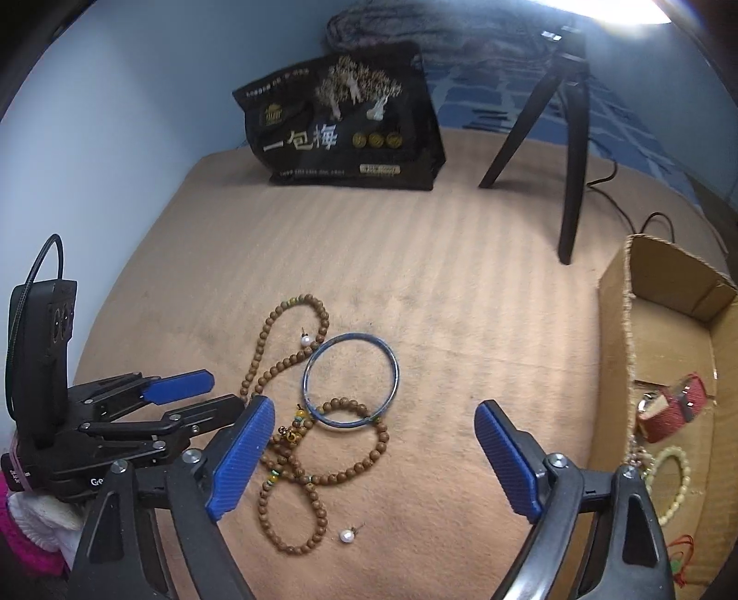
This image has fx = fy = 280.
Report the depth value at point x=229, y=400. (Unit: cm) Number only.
15.8

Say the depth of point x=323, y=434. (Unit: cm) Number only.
18.2

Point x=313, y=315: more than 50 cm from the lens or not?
no

